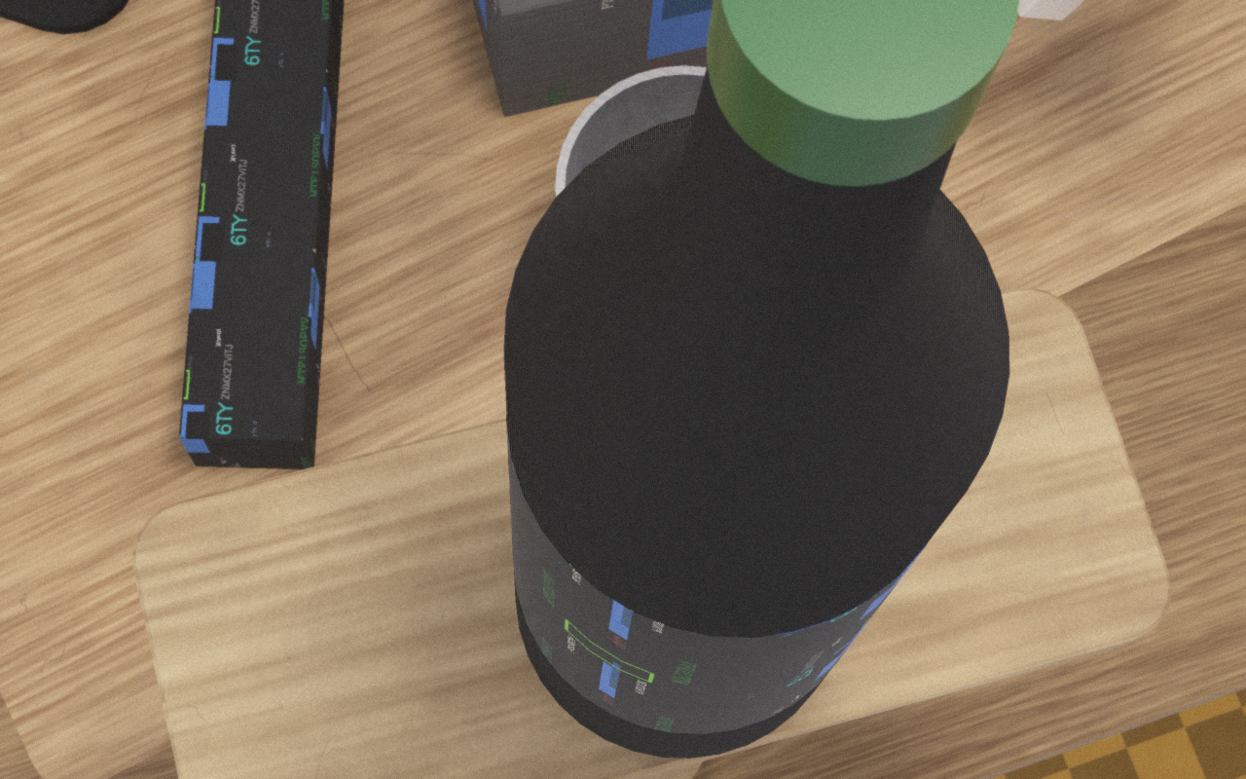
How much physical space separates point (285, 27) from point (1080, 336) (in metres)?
0.35

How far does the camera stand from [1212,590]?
2.483 feet

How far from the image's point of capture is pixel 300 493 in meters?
0.51

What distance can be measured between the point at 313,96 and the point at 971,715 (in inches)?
12.15

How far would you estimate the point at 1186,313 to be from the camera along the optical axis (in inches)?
30.95

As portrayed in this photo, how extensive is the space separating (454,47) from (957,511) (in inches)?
14.14

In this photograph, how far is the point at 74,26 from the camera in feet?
2.61

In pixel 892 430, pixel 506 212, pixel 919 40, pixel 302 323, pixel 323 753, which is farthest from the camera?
pixel 506 212

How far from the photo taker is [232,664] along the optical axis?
0.50 metres

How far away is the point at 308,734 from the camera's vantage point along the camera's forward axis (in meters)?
0.49

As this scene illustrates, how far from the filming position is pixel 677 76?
2.308 ft

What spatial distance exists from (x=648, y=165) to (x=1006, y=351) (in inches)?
2.61

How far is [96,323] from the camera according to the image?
30.29 inches

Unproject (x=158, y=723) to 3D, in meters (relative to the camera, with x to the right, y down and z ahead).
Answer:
(-0.155, 0.111, 0.730)

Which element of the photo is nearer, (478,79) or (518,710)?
(518,710)

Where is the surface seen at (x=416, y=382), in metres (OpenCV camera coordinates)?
(-0.073, -0.003, 0.768)

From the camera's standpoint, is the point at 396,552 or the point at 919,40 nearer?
the point at 919,40

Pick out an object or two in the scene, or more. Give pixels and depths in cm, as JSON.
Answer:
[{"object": "bottle", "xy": [752, 370], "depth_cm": 28.0}]
